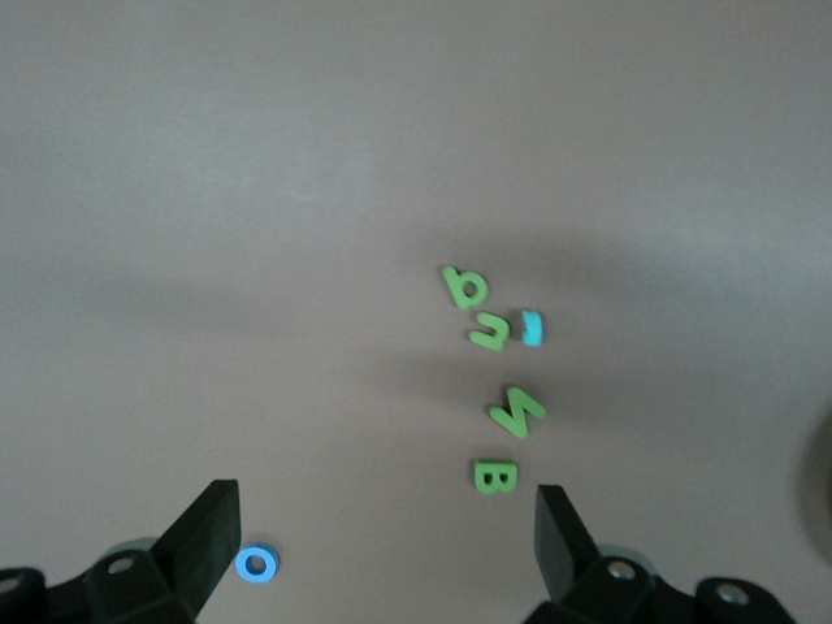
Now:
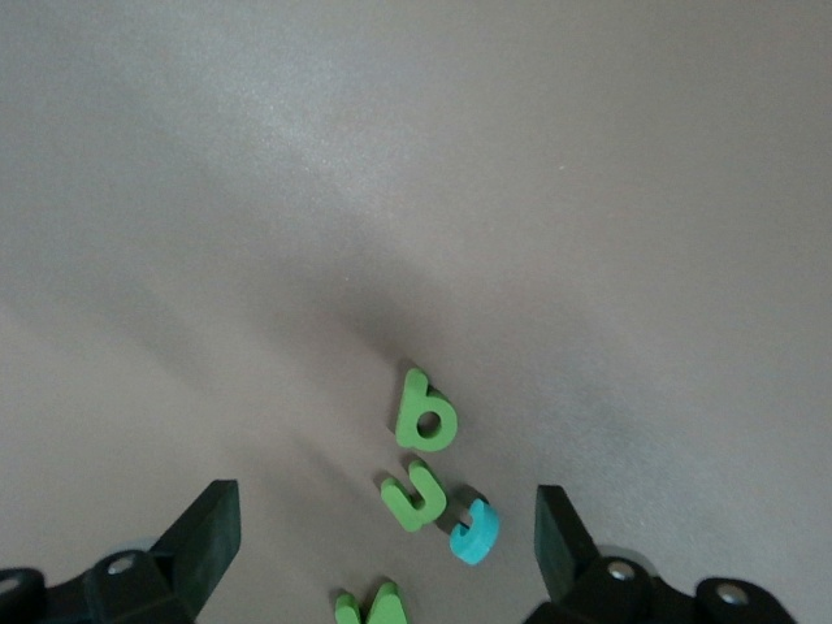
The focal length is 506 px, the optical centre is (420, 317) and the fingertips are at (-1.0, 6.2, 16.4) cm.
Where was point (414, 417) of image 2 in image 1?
[460, 290]
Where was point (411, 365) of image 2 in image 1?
[442, 267]
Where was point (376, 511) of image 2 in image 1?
[477, 352]
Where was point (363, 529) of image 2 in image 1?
[477, 366]
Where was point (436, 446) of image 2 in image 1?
[481, 297]
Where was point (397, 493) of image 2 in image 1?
[480, 335]
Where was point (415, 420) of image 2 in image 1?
[462, 291]
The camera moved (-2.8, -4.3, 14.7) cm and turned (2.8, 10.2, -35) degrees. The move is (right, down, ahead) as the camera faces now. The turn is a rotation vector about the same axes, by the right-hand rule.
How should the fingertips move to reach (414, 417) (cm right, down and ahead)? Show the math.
Same point in image 1: (460, 290)
Lens distortion: small
Corrected for the turn = (460, 290) rotated by (-2.8, -10.2, 35) degrees = (376, 314)
Parallax in y = 314 - 417 = -103 px
Pixels from centre = 314 - 317 = -3 px
Depth = (focal length * move down - pixels from centre * move ahead) / parallax = (506 * (-4.3) - (-3) * 14.7) / (-103) = (-2175.8 - (-44.1)) / (-103) = -2131.7 / (-103) = 20.7 cm
Right of the camera = (x - centre x) * depth / focal length = (414 - 420) * 20.7 / 506 = -0.2 cm
Down from the camera = (y - centre y) * depth / focal length = (417 - 317) * 20.7 / 506 = 4.1 cm
Offset = (right, down, depth) - fingertips = (-0.2, 4.1, 20.7) - (-1.0, 6.2, 16.4) = (0.8, -2.1, 4.3) cm
Between the fingers? no
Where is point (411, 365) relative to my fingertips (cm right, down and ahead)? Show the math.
Same point in image 1: (442, 267)
Lens distortion: small
Corrected for the turn = (442, 267) rotated by (-2.8, -10.2, 35) degrees = (375, 285)
Parallax in y = 285 - 365 = -80 px
Pixels from centre = 285 - 317 = -32 px
Depth = (focal length * move down - pixels from centre * move ahead) / parallax = (506 * (-4.3) - (-32) * 14.7) / (-80) = (-2175.8 - (-470.4)) / (-80) = -1705.4 / (-80) = 21.3 cm
Right of the camera = (x - centre x) * depth / focal length = (411 - 420) * 21.3 / 506 = -0.4 cm
Down from the camera = (y - centre y) * depth / focal length = (365 - 317) * 21.3 / 506 = 2.0 cm
Offset = (right, down, depth) - fingertips = (-0.4, 2.0, 21.3) - (-1.0, 6.2, 16.4) = (0.6, -4.2, 4.9) cm
Between the fingers? no
